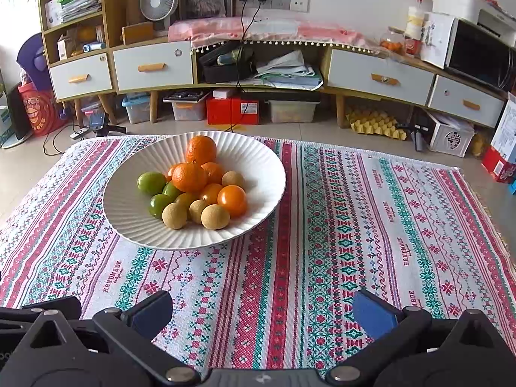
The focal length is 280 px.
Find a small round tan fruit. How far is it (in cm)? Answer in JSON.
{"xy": [215, 217], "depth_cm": 25.4}
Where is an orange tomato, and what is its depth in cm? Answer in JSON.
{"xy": [232, 198], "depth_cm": 27.1}
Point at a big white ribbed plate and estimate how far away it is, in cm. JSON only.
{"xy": [242, 154], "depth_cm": 34.8}
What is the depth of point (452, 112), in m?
0.99
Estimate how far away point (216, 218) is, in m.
0.25
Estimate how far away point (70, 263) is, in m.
0.26
